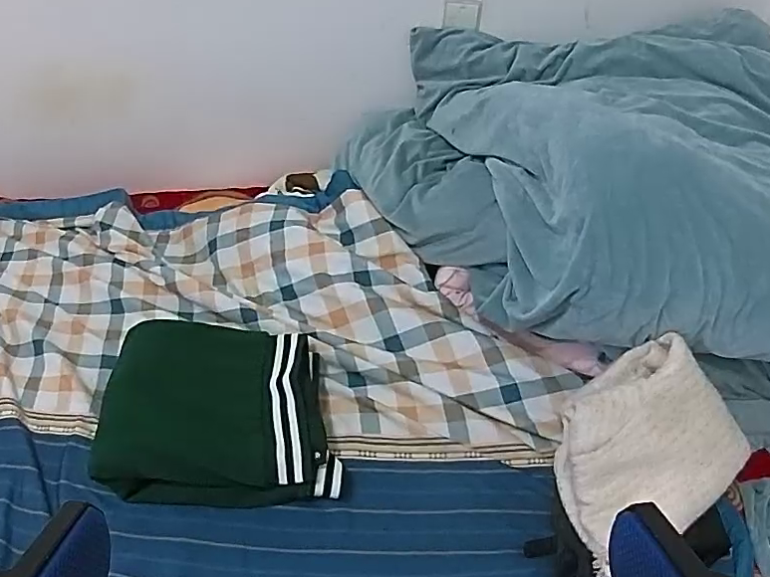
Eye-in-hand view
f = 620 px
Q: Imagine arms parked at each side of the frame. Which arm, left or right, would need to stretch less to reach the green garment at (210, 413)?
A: left
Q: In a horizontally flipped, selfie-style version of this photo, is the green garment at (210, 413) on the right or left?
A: right
